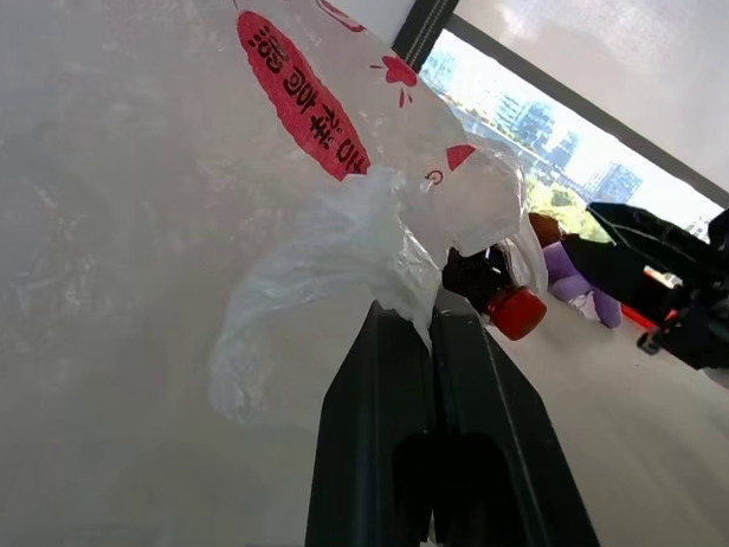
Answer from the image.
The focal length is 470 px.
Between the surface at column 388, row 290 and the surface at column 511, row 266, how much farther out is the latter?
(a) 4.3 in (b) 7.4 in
b
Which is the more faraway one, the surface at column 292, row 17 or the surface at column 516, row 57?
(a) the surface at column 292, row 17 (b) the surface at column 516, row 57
b
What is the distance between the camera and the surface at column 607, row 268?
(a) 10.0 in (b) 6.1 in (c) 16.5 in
a
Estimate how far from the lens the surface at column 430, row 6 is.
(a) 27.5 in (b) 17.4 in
a
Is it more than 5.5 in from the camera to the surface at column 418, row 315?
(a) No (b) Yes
a
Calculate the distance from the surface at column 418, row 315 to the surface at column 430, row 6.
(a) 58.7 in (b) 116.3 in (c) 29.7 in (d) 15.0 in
c
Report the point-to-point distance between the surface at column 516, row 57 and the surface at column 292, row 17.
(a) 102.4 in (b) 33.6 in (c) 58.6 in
b
